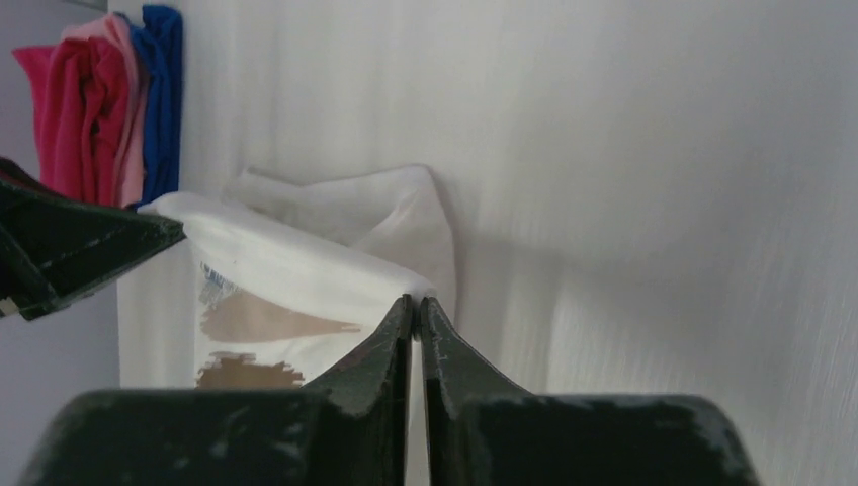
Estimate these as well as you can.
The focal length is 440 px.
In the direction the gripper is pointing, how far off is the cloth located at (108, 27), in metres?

0.315

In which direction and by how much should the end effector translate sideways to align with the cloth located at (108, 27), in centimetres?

left 28.0

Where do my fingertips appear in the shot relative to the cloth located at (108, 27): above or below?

below

